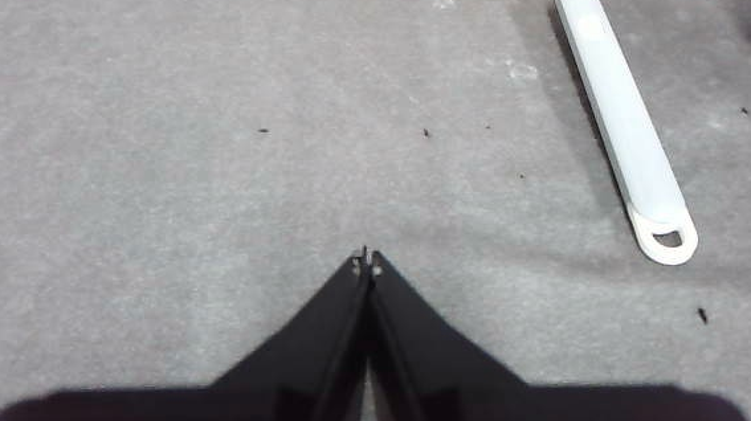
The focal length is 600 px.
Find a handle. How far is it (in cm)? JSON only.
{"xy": [657, 212], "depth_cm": 22.1}
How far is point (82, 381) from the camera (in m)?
0.187
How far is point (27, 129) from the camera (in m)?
0.270
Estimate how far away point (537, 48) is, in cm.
31.0
